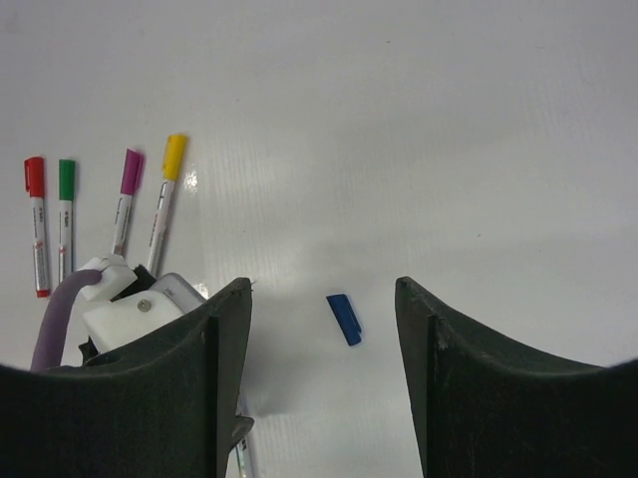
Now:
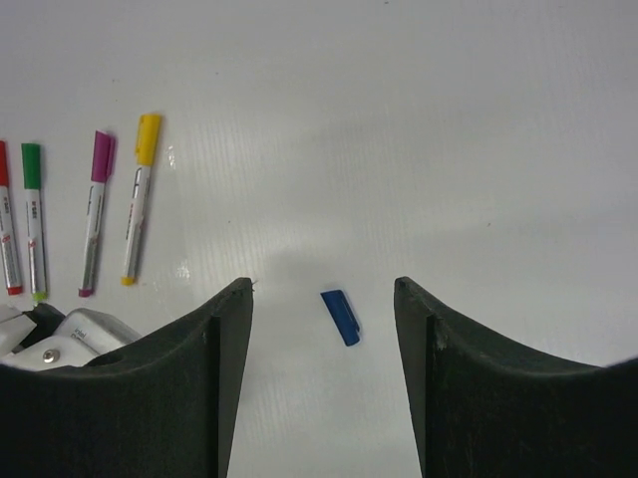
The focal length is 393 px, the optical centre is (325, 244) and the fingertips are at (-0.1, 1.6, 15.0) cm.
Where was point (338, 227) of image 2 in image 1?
[343, 236]
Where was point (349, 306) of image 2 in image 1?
[352, 309]
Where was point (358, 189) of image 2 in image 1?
[362, 201]
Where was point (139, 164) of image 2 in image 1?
[164, 179]
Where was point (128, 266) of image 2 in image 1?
[149, 271]
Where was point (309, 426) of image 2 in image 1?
[313, 424]
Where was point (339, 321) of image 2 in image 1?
[343, 323]
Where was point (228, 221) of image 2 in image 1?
[243, 231]
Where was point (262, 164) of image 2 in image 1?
[276, 179]
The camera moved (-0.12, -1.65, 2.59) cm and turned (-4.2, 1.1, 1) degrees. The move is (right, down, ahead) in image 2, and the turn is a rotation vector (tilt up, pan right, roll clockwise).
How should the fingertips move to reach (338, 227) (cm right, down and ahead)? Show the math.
Same point in image 1: (343, 236)
Lens distortion: small
With the camera's turn undone = (343, 236) rotated by (4.2, -1.1, -1) degrees = (335, 207)
Shift in y = 207 - 227 = -20 px
Pixels from centre = 207 - 244 = -37 px
Depth = (focal length * move down - pixels from centre * move ahead) / shift = (393 * (-1.65) - (-37) * 2.59) / (-20) = (-648.45 - (-95.83)) / (-20) = -552.62 / (-20) = 27.6 cm
Right of the camera = (x - centre x) * depth / focal length = (338 - 325) * 27.6 / 393 = 0.9 cm
Down from the camera = (y - centre y) * depth / focal length = (227 - 244) * 27.6 / 393 = -1.2 cm
Offset = (right, down, depth) - fingertips = (0.9, -1.2, 27.6) - (-0.1, 1.6, 15.0) = (1.0, -2.8, 12.6) cm
If I closed now, would that point be between the fingertips? no
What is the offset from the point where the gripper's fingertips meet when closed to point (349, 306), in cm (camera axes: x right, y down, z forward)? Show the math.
Same point in image 1: (352, 309)
Lens distortion: small
With the camera's turn undone = (352, 309) rotated by (4.2, -1.1, -1) degrees = (345, 279)
Shift in y = 279 - 306 = -27 px
Pixels from centre = 279 - 244 = 35 px
Depth = (focal length * move down - pixels from centre * move ahead) / shift = (393 * (-1.65) - 35 * 2.59) / (-27) = (-648.45 - 90.65) / (-27) = -739.1 / (-27) = 27.4 cm
Right of the camera = (x - centre x) * depth / focal length = (349 - 325) * 27.4 / 393 = 1.7 cm
Down from the camera = (y - centre y) * depth / focal length = (306 - 244) * 27.4 / 393 = 4.3 cm
Offset = (right, down, depth) - fingertips = (1.7, 4.3, 27.4) - (-0.1, 1.6, 15.0) = (1.8, 2.7, 12.4) cm
If I closed now, would that point be between the fingertips? no
